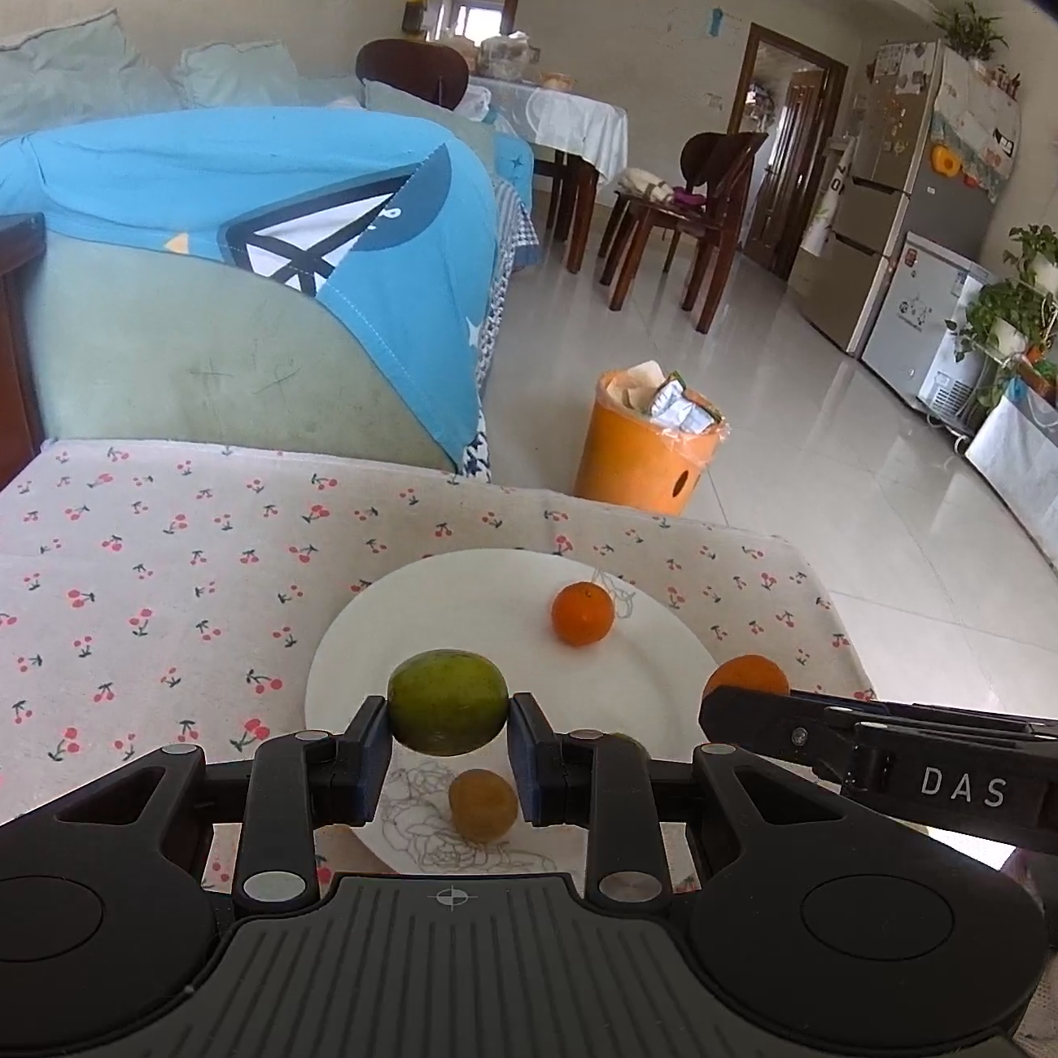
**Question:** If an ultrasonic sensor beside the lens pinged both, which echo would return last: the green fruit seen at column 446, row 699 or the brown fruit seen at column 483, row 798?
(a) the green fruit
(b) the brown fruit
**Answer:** (b)

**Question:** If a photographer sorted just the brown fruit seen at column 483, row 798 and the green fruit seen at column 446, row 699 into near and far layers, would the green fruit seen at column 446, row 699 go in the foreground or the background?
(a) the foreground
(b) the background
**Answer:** (a)

